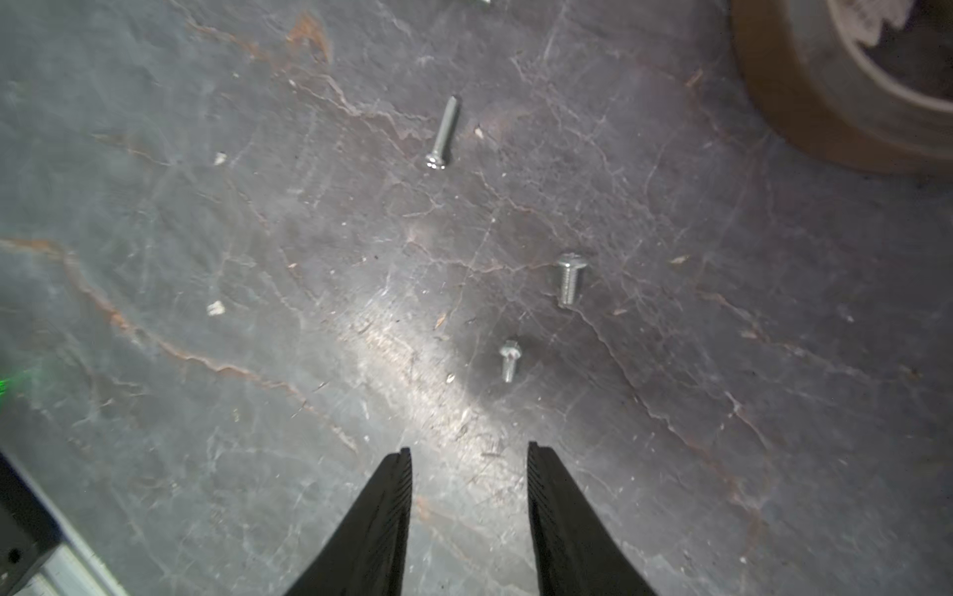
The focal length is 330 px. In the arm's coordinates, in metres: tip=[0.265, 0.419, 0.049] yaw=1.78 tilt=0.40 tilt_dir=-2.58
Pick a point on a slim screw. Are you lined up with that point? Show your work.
Slim screw: at (511, 352)
Going straight down, the gripper lands at: (484, 419)
Error right in the image ~ 0.010 m
Error up in the image ~ 0.025 m
Image right, in the arm's axes = (cos(yaw), sin(yaw)) = (cos(1.78), sin(1.78)) = (-0.208, 0.978)
Image up, in the arm's axes = (-sin(yaw), cos(yaw)) = (-0.978, -0.208)
Move = error right * image right + error up * image up = 0.010 * (-0.208, 0.978) + 0.025 * (-0.978, -0.208) = (-0.027, 0.005) m
Goal = tip + move = (0.265, 0.419) + (-0.027, 0.005) = (0.238, 0.424) m
Distance to move = sqrt((-0.027)**2 + 0.005**2) = 0.027 m
Lined up (within 0.02 m)? 0.027 >= 0.02, so no
